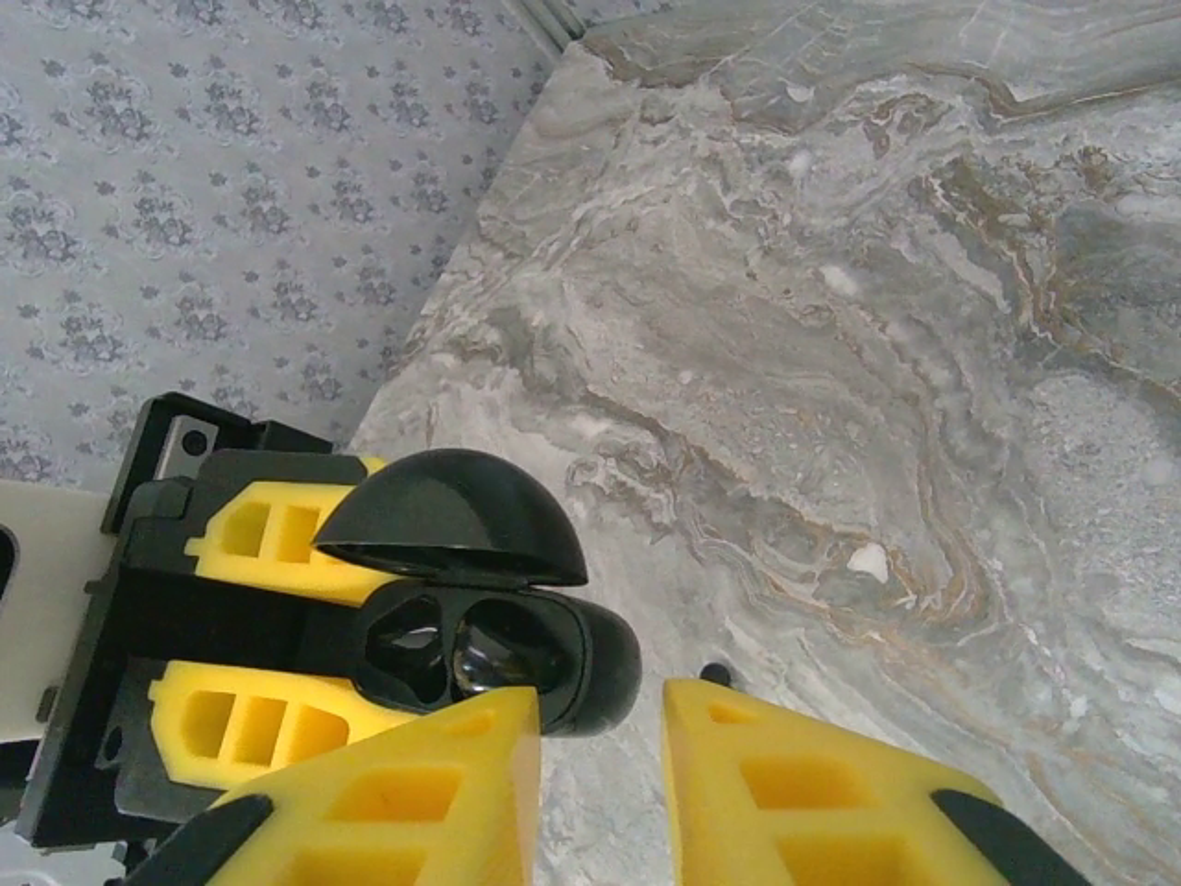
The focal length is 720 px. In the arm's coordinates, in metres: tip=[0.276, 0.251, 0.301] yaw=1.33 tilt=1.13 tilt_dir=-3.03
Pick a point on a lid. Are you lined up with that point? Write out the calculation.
Lid: at (445, 515)
Where the gripper would land if it went straight down: (1020, 832)
Offset right in the image ≈ -0.011 m
Offset up in the image ≈ 0.024 m
Image right, in the arm's axes = (cos(yaw), sin(yaw)) = (cos(1.33), sin(1.33)) = (0.238, 0.971)
Image up, in the arm's axes = (-sin(yaw), cos(yaw)) = (-0.971, 0.238)
Move = offset right × image right + offset up × image up = -0.011 × (0.238, 0.971) + 0.024 × (-0.971, 0.238) = (-0.026, -0.005) m
Target = tip + move = (0.276, 0.251) + (-0.026, -0.005) = (0.250, 0.246) m
Length of the move = √((-0.026)² + (-0.005)²) = 0.026 m
Lined up (within 0.02 m)? 0.026 ≥ 0.02, so no
